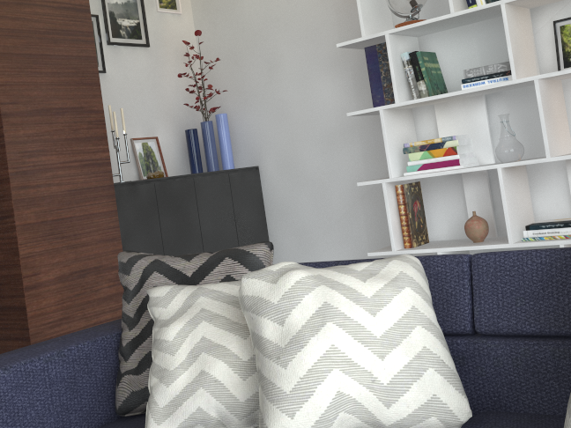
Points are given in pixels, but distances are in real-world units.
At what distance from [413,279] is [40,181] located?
232 centimetres

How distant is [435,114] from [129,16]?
1909mm

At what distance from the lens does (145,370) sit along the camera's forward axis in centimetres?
188

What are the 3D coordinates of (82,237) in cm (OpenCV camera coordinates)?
(-94, 11, 365)

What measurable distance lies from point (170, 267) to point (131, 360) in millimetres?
239

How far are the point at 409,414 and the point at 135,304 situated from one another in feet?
2.60

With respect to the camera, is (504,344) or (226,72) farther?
(226,72)

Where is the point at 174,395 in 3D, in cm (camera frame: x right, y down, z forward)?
(-22, 37, 162)

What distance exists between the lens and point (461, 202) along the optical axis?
3.94 meters

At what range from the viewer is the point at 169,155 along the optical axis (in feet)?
15.4

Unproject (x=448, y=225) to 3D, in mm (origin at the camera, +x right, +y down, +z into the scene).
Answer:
(835, 59, 4008)

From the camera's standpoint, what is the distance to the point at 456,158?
3.64 m

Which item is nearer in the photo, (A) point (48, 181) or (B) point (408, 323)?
(B) point (408, 323)

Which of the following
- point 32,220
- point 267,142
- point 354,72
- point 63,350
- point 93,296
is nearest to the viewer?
point 63,350

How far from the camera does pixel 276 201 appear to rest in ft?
15.4

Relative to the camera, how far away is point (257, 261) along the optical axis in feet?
6.39

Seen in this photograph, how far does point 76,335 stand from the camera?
1967 millimetres

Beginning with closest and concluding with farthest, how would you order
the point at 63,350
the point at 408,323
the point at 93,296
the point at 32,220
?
the point at 408,323
the point at 63,350
the point at 32,220
the point at 93,296

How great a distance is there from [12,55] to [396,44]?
5.89 feet

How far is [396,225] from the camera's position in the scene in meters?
3.89

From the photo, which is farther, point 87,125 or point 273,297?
point 87,125

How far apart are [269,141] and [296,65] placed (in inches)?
19.5

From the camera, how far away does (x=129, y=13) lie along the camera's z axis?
4523 mm
